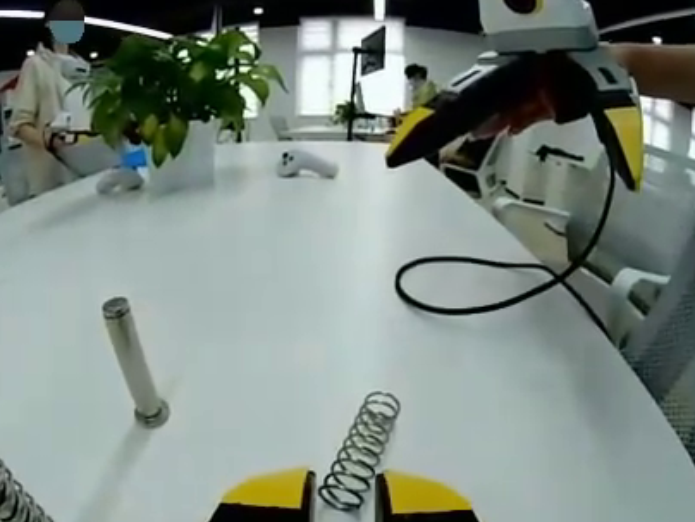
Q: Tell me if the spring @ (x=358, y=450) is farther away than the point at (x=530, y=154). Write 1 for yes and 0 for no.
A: 0
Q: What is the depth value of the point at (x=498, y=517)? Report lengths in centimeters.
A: 9.5
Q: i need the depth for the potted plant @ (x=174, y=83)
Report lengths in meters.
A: 0.513
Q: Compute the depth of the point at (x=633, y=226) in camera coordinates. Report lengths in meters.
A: 0.818
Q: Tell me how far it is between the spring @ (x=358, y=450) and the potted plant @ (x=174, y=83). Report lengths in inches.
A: 24.3
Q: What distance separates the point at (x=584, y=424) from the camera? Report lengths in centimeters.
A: 13.3
